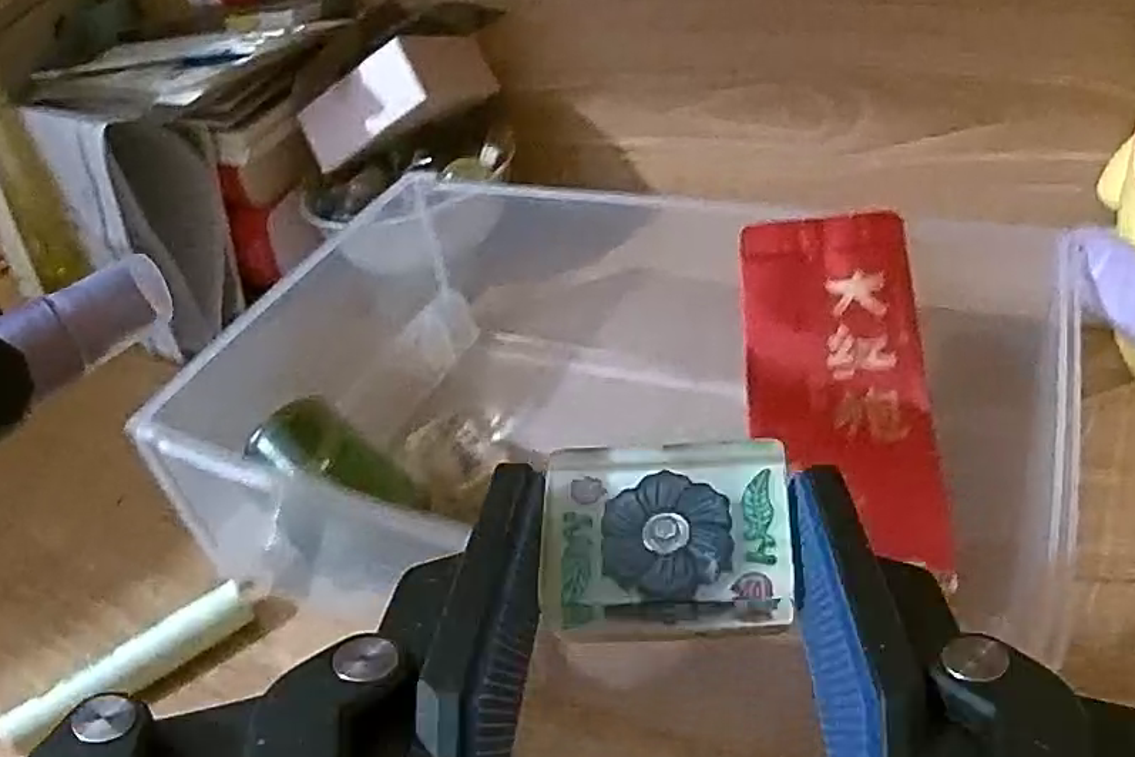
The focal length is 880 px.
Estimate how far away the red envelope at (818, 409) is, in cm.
26.5
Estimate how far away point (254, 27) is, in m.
0.410
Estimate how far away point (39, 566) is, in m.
0.283
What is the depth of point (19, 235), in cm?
36.5
